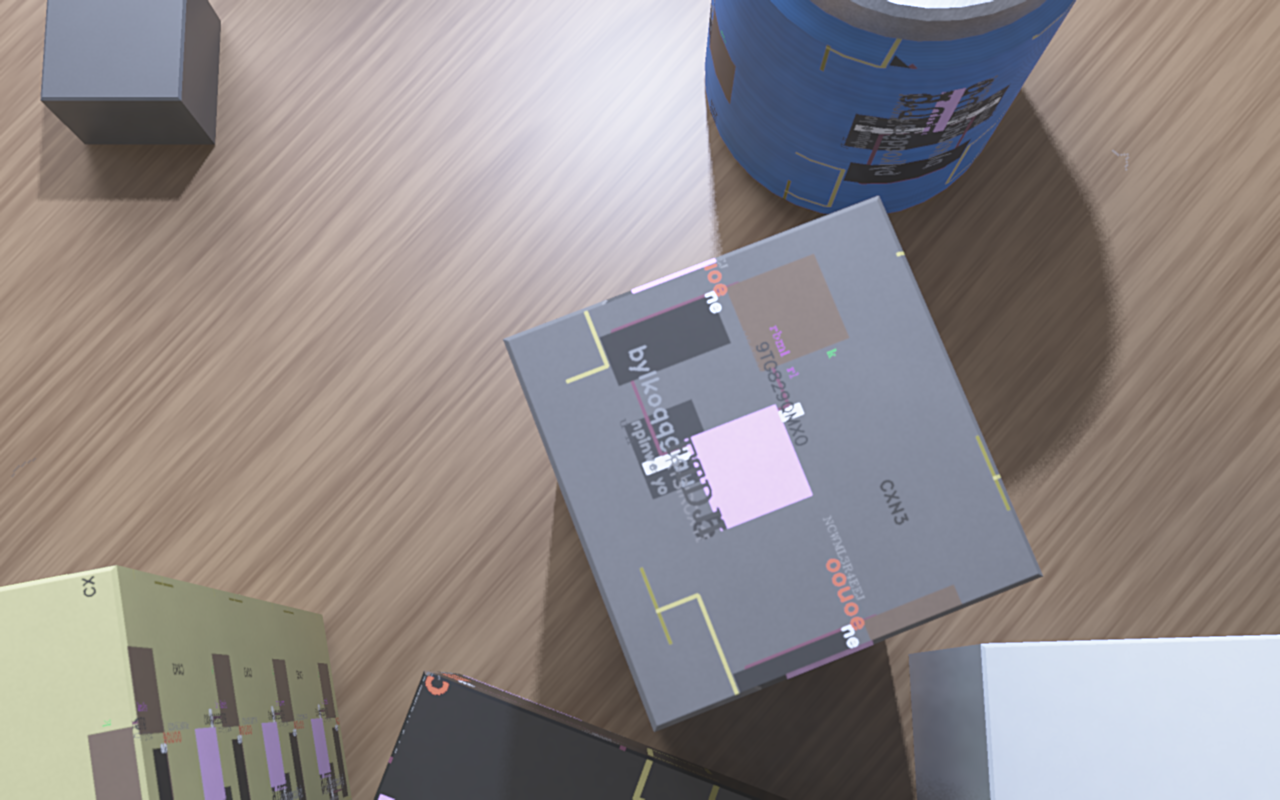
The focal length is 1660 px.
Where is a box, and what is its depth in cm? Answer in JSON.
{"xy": [769, 462], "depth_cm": 27.7}
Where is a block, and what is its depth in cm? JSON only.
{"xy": [133, 70], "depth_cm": 44.7}
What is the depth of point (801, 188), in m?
0.458
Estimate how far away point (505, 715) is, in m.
0.379
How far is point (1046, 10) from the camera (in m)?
0.360
